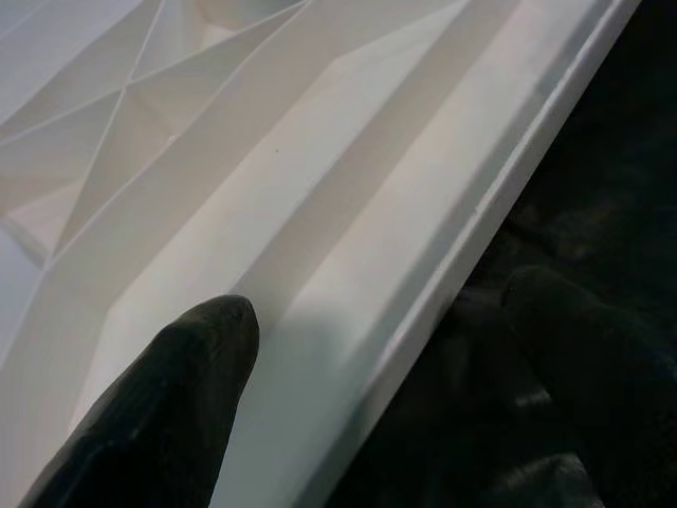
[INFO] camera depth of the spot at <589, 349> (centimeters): 7.4
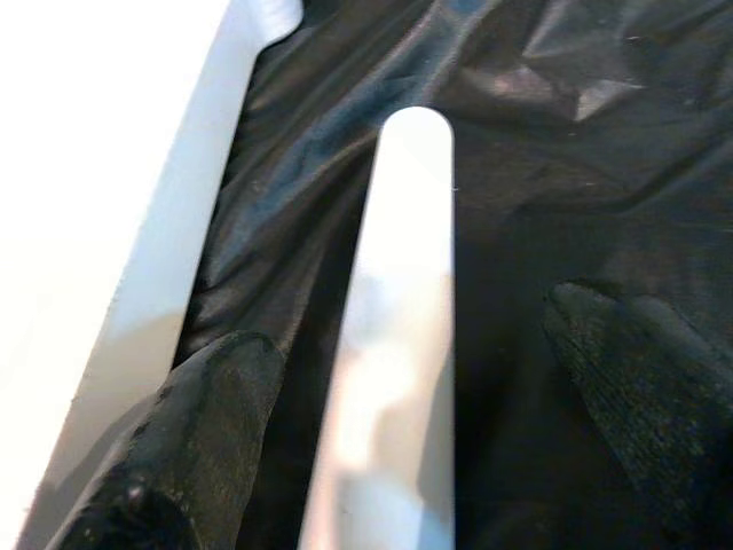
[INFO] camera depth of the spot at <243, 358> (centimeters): 8.2
